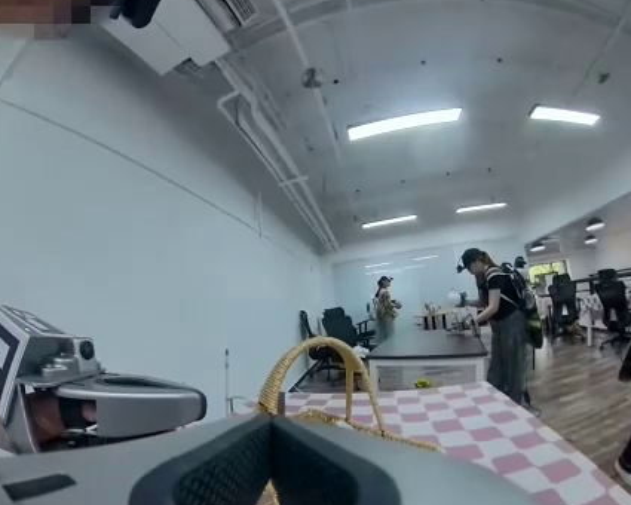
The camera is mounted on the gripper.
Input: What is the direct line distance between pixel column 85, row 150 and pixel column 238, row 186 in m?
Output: 1.60
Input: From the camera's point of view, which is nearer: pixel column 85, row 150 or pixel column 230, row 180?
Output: pixel column 85, row 150
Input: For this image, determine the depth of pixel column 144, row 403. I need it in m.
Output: 0.09
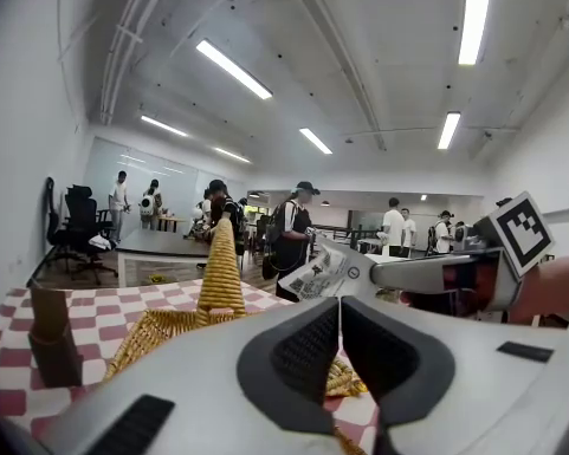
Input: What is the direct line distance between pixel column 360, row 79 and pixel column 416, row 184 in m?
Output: 3.07
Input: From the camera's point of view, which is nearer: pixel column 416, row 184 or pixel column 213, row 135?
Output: pixel column 416, row 184
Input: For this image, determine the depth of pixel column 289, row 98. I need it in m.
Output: 3.17
